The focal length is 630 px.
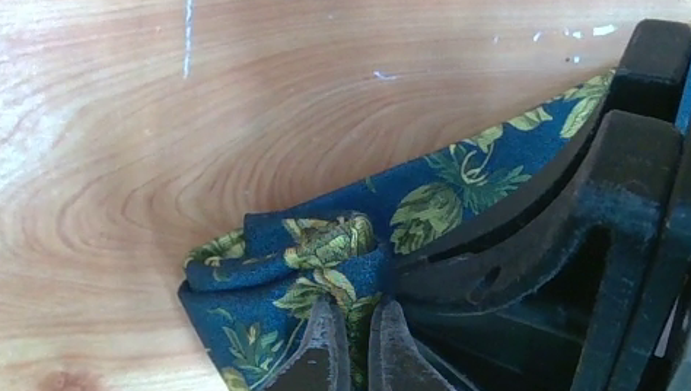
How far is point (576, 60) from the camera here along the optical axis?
0.206 metres

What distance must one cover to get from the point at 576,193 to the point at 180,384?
5.61 inches

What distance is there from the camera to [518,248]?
0.120m

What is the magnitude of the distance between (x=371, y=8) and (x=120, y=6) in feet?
0.214

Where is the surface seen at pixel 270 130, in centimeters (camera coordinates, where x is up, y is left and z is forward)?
(1.8, 2.1, 17.7)

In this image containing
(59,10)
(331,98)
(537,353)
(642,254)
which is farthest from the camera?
(331,98)

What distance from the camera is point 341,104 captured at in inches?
7.18

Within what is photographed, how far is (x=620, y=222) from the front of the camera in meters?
0.084

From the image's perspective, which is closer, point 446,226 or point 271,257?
point 271,257

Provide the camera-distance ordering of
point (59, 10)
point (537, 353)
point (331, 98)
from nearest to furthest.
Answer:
point (537, 353) < point (59, 10) < point (331, 98)

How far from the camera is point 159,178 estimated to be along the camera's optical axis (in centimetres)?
17.0

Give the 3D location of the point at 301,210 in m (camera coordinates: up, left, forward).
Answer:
(-0.005, 0.013, 0.182)

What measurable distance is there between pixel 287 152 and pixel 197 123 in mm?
26

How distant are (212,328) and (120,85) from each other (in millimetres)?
66

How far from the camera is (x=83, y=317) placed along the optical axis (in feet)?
0.569

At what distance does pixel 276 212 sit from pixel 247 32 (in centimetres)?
5.0

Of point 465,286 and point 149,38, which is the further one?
point 149,38

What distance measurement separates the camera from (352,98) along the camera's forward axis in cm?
18.3

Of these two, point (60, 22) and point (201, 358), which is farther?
point (201, 358)

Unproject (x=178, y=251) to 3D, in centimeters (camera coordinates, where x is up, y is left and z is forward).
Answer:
(-1.6, 4.7, 17.8)

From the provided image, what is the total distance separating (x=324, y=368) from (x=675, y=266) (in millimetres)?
53

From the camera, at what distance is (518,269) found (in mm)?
111

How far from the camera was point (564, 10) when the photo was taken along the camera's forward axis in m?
0.199
